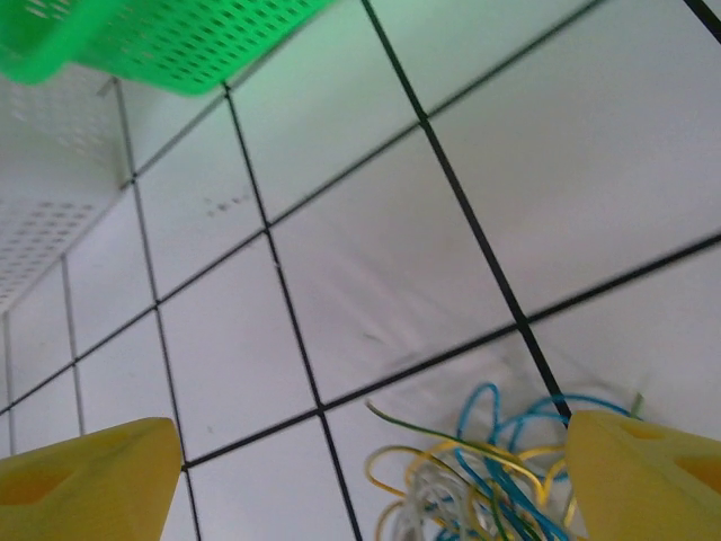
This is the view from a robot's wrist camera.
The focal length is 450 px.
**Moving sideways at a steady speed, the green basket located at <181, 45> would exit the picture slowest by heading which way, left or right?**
right

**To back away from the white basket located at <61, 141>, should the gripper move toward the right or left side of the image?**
right

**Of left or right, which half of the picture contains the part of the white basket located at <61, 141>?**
left

